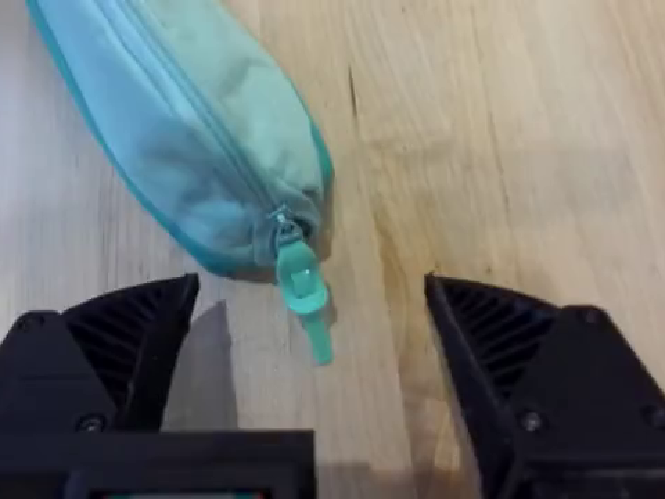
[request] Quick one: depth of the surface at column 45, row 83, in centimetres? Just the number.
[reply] 27.7
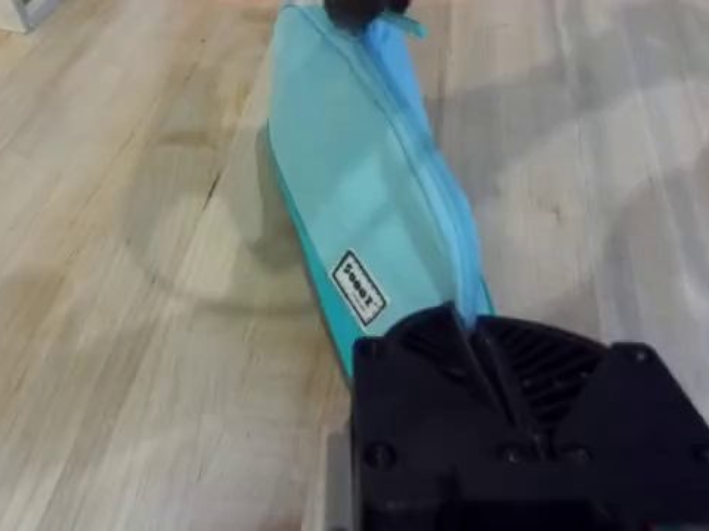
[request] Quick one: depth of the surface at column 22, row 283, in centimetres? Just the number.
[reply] 28.3
